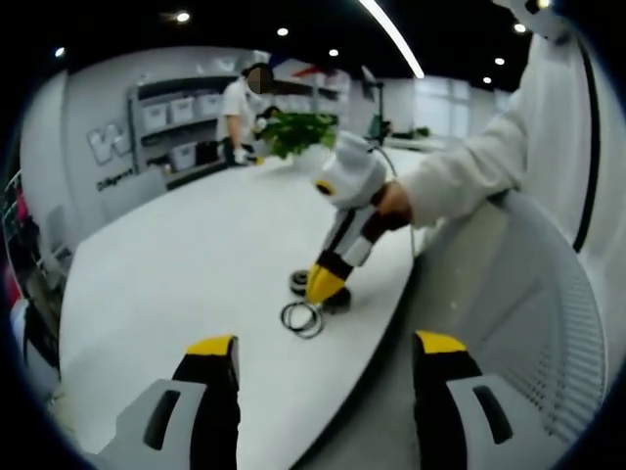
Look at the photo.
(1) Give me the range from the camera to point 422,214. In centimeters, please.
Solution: 24.5
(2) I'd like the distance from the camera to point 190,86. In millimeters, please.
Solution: 1563
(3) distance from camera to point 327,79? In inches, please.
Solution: 122.9
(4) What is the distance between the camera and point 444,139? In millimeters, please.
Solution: 3762
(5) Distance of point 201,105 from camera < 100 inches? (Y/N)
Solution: Y
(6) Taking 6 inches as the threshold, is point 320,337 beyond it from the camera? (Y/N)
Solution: Y
